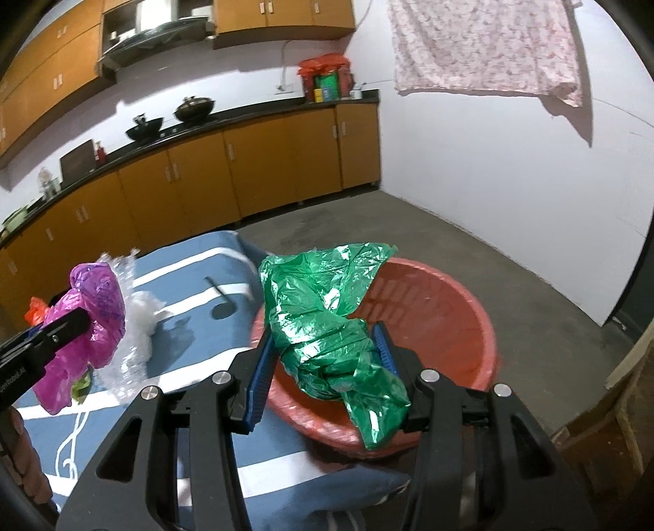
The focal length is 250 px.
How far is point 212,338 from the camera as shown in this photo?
0.889 feet

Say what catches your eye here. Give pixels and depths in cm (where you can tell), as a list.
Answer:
- red basin [442,311]: 32.2 cm
- crumpled green plastic bag [327,311]: 10.6 cm
- pink bag [90,311]

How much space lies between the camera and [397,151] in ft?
5.473

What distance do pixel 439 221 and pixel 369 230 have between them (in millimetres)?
484

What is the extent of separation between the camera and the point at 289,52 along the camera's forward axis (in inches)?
62.17

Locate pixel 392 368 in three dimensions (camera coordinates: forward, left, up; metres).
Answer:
(0.083, -0.023, -0.036)

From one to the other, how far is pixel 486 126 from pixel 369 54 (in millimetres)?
1144

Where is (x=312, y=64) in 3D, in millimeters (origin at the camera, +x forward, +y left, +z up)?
(1586, 127, 1679)

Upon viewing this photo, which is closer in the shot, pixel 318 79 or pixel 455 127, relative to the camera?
pixel 455 127

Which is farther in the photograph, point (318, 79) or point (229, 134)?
point (318, 79)

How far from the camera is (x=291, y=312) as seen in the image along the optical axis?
0.104 m

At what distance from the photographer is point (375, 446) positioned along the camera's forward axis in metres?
0.066

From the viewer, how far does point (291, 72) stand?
1.686 meters

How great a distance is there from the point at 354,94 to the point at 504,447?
2.186m

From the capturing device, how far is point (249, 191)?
63.14 inches

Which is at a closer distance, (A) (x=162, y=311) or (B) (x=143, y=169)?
(A) (x=162, y=311)

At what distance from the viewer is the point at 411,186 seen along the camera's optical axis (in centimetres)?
168.5

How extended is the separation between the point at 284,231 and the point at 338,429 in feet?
4.903
